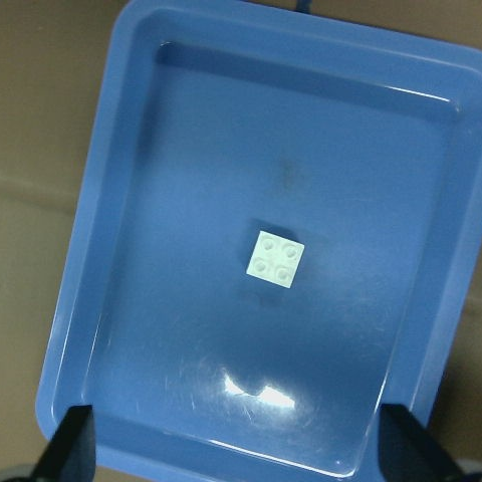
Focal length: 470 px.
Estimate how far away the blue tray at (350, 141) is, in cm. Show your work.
Actual size ≈ 26.3 cm
Edge pixels: (76, 214), (464, 295)
Size in pixels = √((464 − 76)² + (295 − 214)²) = 396 px
Depth = focal length × actual size ÷ size in pixels = 470 × 26.3 ÷ 396 = 31.2 cm
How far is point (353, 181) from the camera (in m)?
0.332
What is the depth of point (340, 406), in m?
0.345
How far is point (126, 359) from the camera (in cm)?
35.5
